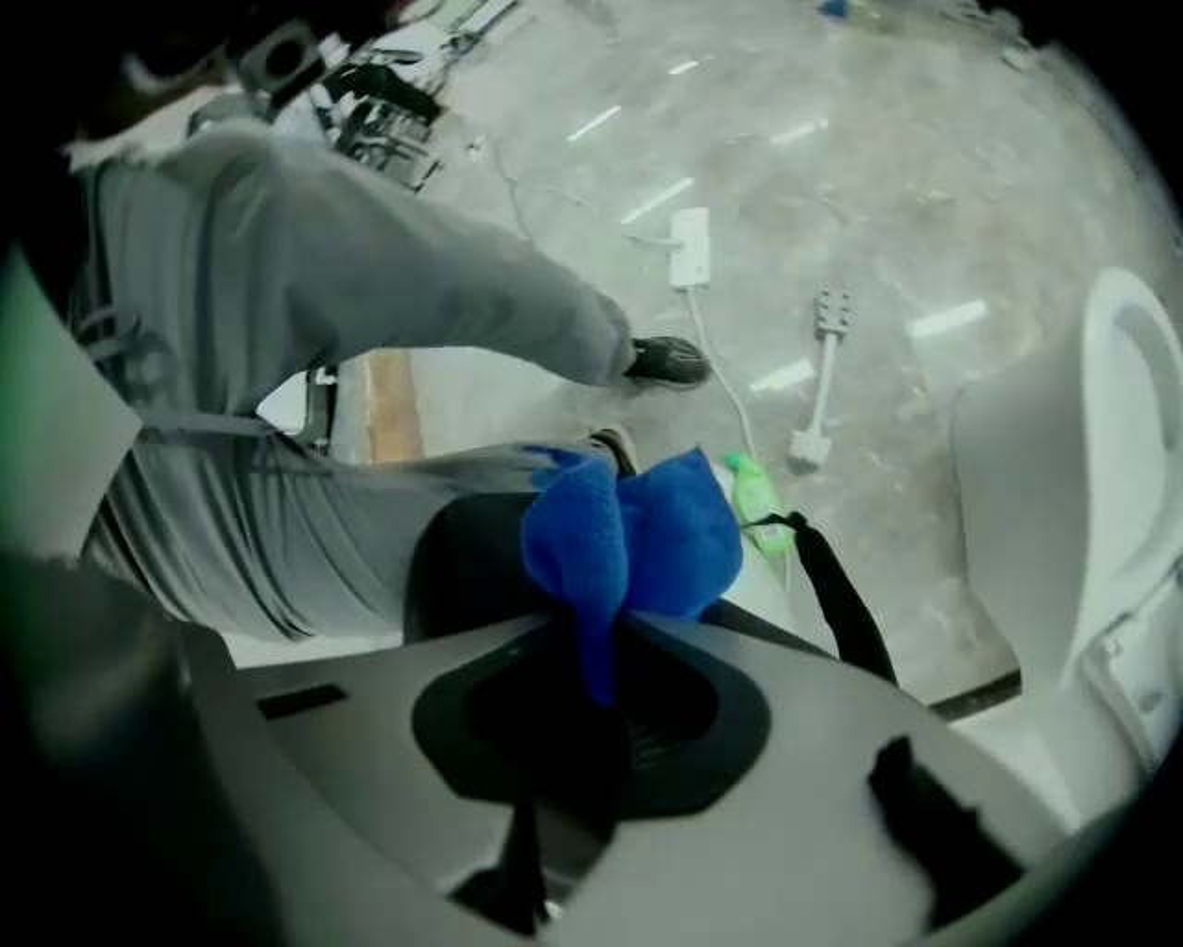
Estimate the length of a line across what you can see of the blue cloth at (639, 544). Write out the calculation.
Physical size ≈ 7.9 cm
Endpoints: (548, 590), (724, 502)
Apparent size = √((724 - 548)² + (590 - 502)²) = 197 px
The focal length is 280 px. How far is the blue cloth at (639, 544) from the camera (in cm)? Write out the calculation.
Distance from the camera = focal length × physical size / apparent size = 280 × 7.9 / 197 = 11.2 cm
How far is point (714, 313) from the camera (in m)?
0.542
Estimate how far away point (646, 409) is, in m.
0.625
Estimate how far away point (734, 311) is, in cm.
52.3
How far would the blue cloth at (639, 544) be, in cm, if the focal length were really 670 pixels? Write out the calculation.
Distance from the camera = focal length × physical size / apparent size = 670 × 7.9 / 197 = 26.9 cm
